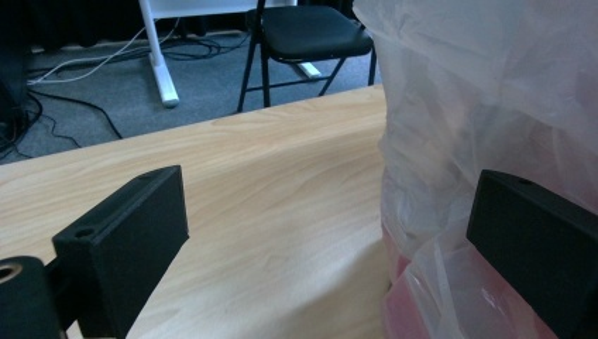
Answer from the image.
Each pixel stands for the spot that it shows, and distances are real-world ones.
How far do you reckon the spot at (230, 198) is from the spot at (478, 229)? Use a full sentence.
The spot at (230, 198) and the spot at (478, 229) sit about 216 millimeters from each other.
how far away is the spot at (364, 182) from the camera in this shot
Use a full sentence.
The estimated depth of the spot at (364, 182) from the camera is 301 millimeters.
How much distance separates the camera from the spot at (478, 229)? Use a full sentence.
The spot at (478, 229) has a depth from the camera of 91 millimeters.
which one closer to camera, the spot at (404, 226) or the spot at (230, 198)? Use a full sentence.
The nearer to the camera, of the spot at (404, 226) and the spot at (230, 198), is the spot at (404, 226).
